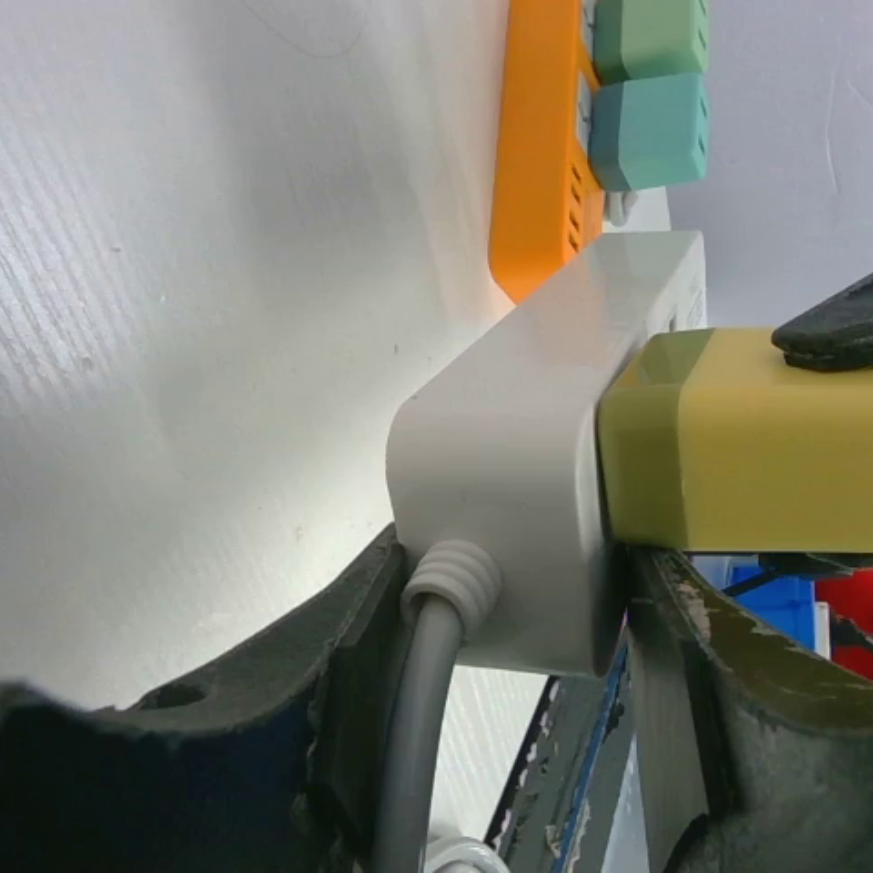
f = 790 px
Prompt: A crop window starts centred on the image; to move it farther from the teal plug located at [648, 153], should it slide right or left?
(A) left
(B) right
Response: A

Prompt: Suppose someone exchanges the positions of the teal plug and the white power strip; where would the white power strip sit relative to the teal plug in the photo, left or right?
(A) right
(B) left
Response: A

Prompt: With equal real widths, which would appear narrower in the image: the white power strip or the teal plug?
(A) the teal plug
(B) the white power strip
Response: A

